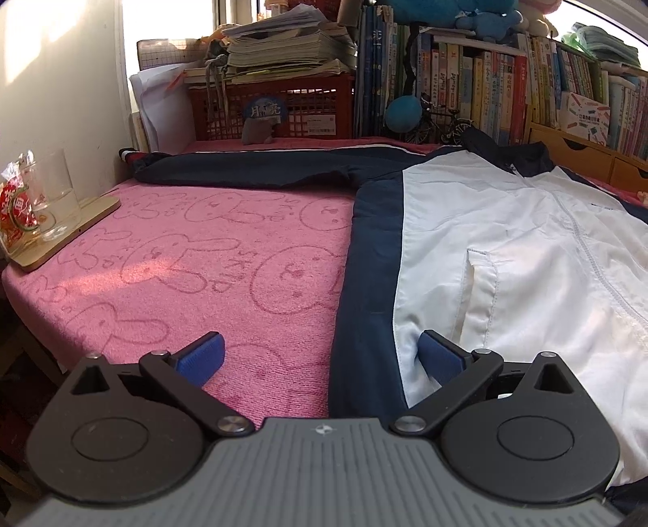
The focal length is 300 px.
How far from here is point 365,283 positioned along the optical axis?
0.175 m

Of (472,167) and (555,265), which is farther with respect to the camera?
(472,167)

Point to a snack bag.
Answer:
(14, 211)

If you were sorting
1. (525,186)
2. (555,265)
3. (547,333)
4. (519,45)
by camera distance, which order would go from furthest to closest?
(519,45), (525,186), (555,265), (547,333)

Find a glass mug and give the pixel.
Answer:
[53,199]

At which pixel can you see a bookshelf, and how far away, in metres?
[506,85], 0.459 metres

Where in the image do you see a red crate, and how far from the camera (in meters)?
(343,107), 0.533 meters

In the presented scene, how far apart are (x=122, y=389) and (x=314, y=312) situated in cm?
12.5

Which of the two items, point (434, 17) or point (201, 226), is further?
point (434, 17)

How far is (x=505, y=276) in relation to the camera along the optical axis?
0.554ft

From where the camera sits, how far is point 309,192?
1.087ft

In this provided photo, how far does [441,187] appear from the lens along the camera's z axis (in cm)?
30.8

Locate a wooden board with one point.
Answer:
(77, 231)

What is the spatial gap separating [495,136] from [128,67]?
2.498ft

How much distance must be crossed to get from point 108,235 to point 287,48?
43.7cm

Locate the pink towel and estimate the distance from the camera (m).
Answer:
(195,260), 0.228 m

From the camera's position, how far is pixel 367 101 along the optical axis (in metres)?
0.530

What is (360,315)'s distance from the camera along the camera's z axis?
15.4cm

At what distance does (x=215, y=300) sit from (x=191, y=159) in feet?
1.014

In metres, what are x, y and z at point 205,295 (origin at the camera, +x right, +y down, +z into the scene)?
(-0.079, 0.022, 0.193)

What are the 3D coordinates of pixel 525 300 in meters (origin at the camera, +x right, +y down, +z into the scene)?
(0.121, 0.023, 0.151)

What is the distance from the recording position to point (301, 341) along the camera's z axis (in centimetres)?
16.1

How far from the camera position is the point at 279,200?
0.321 metres
